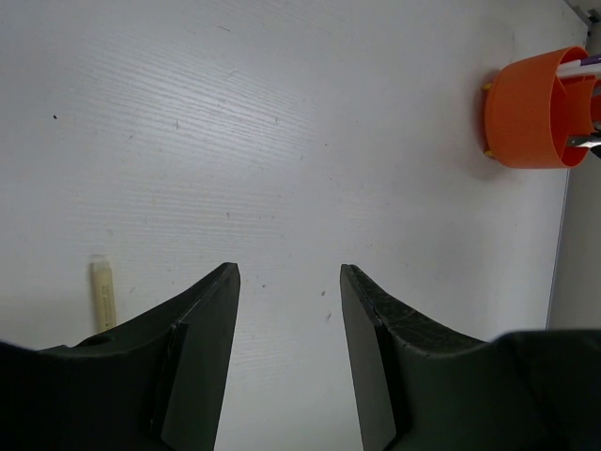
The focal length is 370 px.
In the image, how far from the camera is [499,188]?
0.555m

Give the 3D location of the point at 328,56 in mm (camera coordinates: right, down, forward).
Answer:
(24, -166, 349)

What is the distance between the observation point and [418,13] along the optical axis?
41.6cm

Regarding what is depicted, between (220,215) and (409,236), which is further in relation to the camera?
(409,236)

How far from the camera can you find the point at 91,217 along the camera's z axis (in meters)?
0.249

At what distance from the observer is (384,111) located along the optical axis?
0.399 metres

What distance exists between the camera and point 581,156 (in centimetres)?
49.2

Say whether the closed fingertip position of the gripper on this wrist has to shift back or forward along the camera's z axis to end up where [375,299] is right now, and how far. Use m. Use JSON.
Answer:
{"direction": "back", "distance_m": 0.048}

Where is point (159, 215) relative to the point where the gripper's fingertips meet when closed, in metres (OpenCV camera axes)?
(-0.102, -0.028, 0.125)

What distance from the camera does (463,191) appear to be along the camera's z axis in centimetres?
50.1

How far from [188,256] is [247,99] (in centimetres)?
13.9

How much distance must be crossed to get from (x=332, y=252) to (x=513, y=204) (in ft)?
1.236

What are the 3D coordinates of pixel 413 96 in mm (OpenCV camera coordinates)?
(128, -156, 424)

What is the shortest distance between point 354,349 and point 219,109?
0.784ft

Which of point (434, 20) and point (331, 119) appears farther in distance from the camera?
point (434, 20)

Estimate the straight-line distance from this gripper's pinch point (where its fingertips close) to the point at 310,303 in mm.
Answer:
225

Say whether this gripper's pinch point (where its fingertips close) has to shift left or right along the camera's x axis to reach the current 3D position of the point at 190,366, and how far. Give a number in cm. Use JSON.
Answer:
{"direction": "left", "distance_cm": 2.1}

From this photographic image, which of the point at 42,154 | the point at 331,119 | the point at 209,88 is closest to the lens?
the point at 42,154

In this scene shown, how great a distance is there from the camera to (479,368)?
0.041 metres

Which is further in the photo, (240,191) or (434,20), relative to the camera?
(434,20)

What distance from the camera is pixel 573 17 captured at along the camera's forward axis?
0.646 metres

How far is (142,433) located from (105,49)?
0.853ft

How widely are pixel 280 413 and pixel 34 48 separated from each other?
0.351m

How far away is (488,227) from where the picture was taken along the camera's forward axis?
54.8cm

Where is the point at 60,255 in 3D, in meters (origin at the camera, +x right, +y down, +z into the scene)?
(-0.161, 0.016, 0.241)

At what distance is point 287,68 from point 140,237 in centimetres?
19.2

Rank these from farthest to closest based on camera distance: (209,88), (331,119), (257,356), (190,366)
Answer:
1. (331,119)
2. (257,356)
3. (209,88)
4. (190,366)
